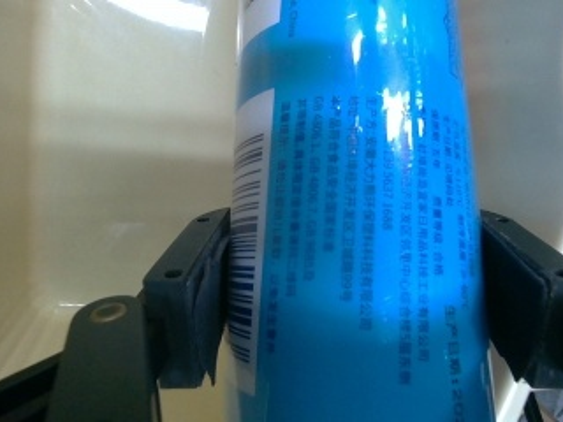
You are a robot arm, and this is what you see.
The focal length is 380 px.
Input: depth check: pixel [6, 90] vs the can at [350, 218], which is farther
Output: pixel [6, 90]
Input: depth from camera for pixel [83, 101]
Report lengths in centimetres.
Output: 19.2
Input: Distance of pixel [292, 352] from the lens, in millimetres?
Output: 69
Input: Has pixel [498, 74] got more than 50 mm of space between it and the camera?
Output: yes
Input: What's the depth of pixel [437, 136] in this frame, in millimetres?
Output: 73
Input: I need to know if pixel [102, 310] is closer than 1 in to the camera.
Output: no
